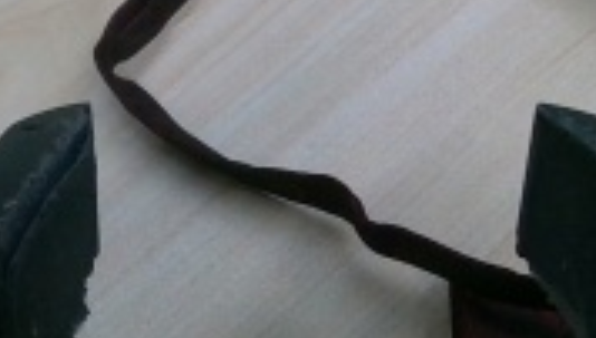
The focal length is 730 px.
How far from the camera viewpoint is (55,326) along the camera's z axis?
84 millimetres

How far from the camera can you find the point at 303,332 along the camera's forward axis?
142 mm

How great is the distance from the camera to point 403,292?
5.71 inches

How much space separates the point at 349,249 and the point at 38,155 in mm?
79

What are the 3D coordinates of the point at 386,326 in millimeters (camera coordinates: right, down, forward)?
(16, 30, 142)

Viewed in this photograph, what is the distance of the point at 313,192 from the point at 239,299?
0.084 ft

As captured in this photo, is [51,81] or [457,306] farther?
[51,81]

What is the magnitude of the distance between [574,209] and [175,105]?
96 millimetres

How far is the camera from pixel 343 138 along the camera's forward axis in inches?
6.28

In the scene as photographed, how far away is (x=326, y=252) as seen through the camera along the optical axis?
0.487 feet

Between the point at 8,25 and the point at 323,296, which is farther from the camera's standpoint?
the point at 8,25

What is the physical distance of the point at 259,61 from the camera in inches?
6.61

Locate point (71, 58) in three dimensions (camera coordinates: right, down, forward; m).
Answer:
(-0.054, -0.026, 0.168)

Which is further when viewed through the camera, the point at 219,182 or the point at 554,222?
the point at 219,182

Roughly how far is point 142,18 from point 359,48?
52 millimetres

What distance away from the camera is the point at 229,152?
6.22 inches

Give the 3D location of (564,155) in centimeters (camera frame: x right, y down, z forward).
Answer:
(3.3, -0.2, 9.4)

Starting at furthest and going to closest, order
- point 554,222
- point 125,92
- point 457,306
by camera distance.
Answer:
point 125,92
point 457,306
point 554,222

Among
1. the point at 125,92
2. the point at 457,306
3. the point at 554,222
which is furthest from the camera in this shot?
the point at 125,92

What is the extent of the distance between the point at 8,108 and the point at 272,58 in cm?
6.2

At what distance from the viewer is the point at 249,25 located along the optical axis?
0.565ft

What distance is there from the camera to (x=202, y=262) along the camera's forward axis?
0.483 ft

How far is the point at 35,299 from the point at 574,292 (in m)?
0.063
